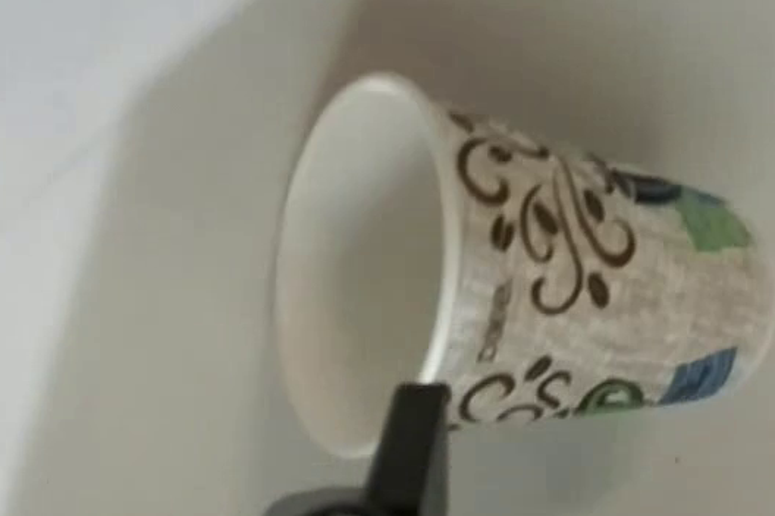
From one end to the other, the paper cup is roughly 13 cm.
The estimated width of the paper cup is 7 cm.
